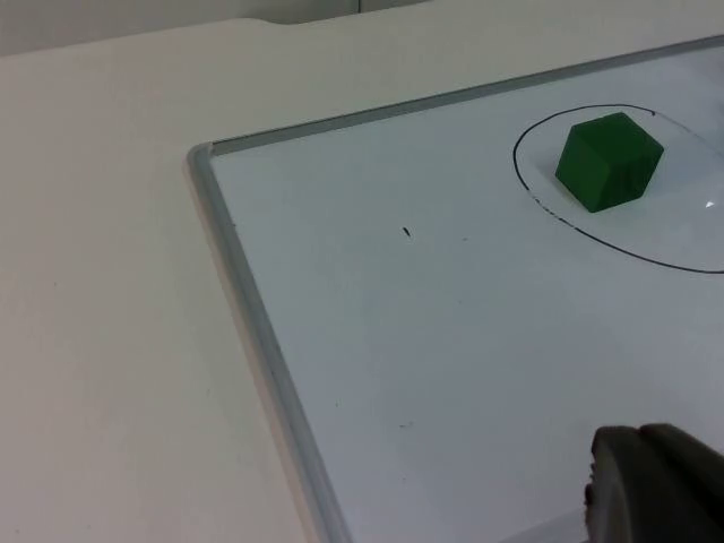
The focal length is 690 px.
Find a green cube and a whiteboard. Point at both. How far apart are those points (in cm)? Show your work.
Green cube: at (609, 158), depth ≈ 51.0 cm
Whiteboard: at (456, 321), depth ≈ 47.2 cm
Gap across the image ≈ 16.5 cm
Depth gap = 51.0 − 47.2 = 3.8 cm
Straight-line distance = √(gap across the image² + depth gap²) = √(16.5² + 3.8²) = 16.9 cm
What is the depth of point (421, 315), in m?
0.475
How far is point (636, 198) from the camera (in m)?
0.552
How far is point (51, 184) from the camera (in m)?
0.547
